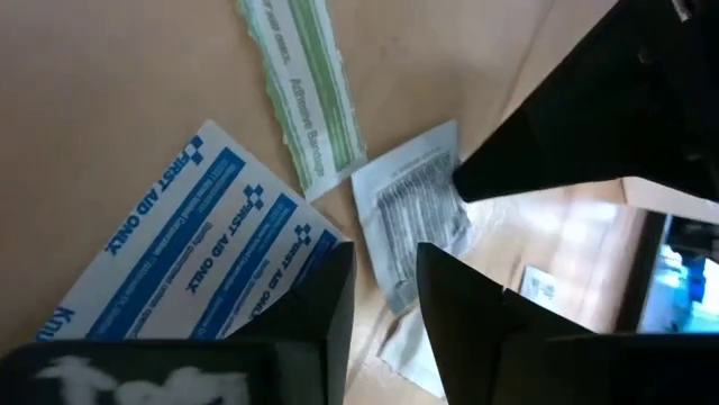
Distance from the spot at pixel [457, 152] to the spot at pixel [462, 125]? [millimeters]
~10mm.

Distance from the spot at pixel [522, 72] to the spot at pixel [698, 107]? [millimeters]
~90mm.

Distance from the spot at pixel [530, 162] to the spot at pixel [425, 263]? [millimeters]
~47mm.

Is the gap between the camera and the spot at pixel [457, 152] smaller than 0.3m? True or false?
True.

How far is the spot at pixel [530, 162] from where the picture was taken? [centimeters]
~11.1cm.

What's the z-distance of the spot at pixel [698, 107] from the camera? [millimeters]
~77mm.

